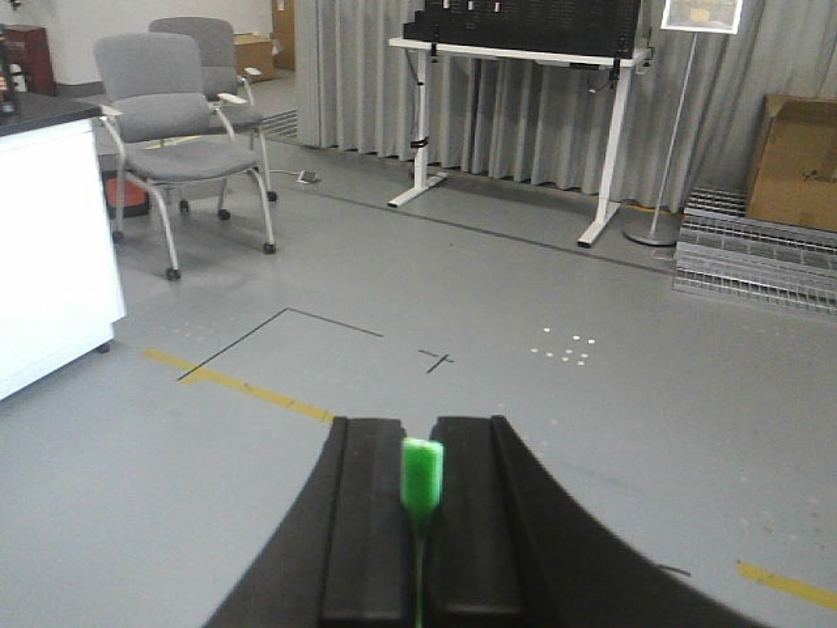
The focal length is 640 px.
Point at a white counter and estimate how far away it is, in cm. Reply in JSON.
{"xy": [54, 249], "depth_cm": 180.7}
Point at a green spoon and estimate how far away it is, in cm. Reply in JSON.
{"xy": [423, 472], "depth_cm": 9.9}
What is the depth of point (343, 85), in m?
4.096
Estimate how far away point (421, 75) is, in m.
3.339
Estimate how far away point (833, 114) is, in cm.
248.6
